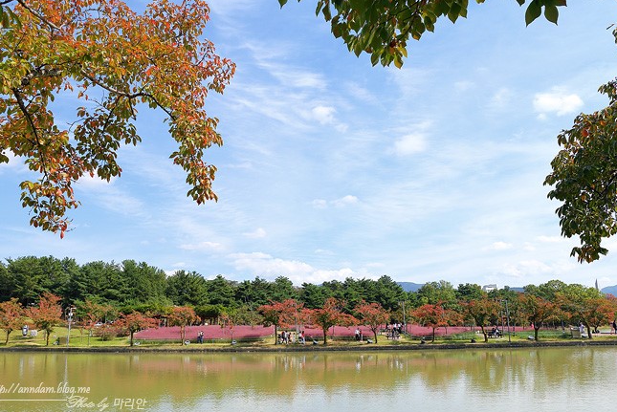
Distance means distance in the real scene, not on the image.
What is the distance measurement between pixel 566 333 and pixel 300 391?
24.3 meters

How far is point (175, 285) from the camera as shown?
148 feet

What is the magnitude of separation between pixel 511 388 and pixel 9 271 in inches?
1583

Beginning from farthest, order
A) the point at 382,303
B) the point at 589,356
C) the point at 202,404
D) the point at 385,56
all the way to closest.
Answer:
the point at 382,303 > the point at 589,356 > the point at 202,404 > the point at 385,56

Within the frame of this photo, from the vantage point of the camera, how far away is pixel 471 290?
45.4m

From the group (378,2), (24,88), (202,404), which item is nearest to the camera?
(378,2)

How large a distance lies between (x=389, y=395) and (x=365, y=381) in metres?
2.29

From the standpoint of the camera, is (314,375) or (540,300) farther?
(540,300)

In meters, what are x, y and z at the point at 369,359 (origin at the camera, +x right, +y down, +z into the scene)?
(2.60, 6.56, 19.10)

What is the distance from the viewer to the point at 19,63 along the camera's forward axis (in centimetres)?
319

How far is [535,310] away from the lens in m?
26.2

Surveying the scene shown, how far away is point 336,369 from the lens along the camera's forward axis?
15.8 meters

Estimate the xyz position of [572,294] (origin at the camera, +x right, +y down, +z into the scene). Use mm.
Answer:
(20869, 7048, 35662)

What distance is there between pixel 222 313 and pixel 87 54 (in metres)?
33.2

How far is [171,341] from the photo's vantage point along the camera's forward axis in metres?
26.9

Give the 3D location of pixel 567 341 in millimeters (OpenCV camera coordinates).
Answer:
(14054, 7375, 24390)

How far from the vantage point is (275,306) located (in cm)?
2546

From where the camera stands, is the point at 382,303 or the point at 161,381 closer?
the point at 161,381

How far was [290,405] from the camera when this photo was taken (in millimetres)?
9614

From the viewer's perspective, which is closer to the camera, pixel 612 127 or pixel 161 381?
pixel 612 127

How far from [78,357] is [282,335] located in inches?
427

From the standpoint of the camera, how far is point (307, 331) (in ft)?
100

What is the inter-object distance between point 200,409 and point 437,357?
12.9m
